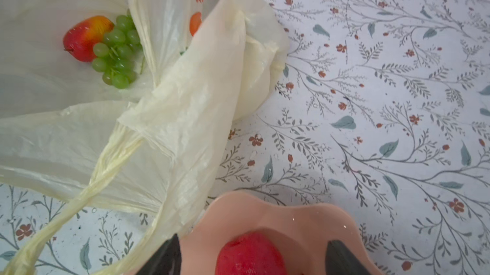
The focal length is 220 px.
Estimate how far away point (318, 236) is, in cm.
20.2
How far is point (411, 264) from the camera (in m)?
0.231
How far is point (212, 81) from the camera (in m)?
0.187
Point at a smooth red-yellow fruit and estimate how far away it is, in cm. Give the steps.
Position in the image: (88, 36)
Edges: (74, 56), (98, 15)
Span in pixels = √((98 - 74)² + (56 - 15)²) = 48 px
True span ≈ 6.6 cm
Depth = focal length · true span / span in pixels = 220 · 6.6 / 48 = 30.2 cm
